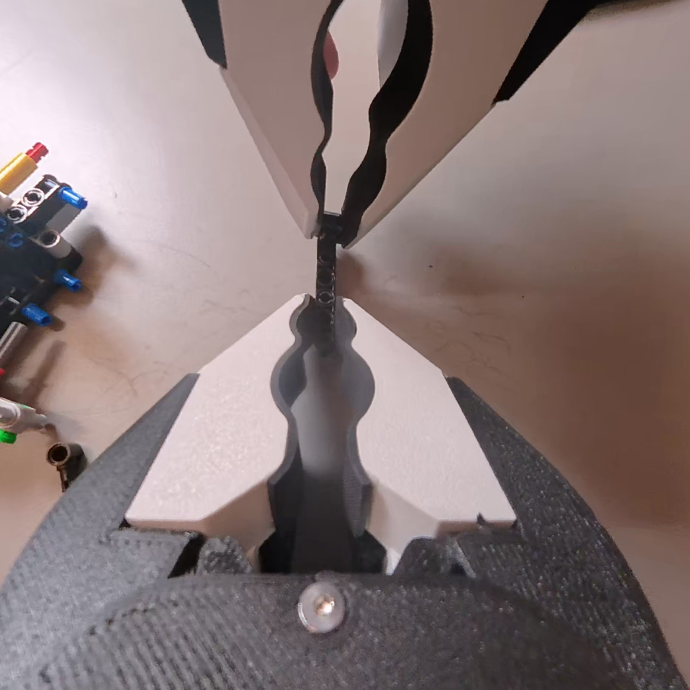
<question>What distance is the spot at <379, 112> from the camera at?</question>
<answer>Somewhere near 10.0 cm.</answer>
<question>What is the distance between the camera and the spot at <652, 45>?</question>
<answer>About 21.8 cm from the camera.</answer>
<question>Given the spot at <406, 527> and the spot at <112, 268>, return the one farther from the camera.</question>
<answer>The spot at <112, 268>, I'd say.</answer>
